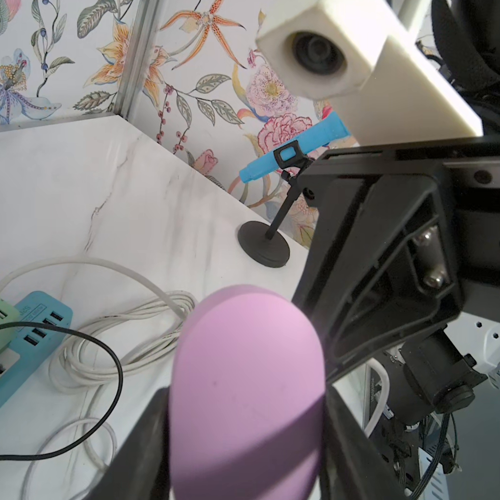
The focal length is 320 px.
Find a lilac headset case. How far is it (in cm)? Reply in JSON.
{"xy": [248, 388], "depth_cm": 7.0}
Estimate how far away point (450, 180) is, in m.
0.119
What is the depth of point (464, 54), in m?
0.146
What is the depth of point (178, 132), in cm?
82.1
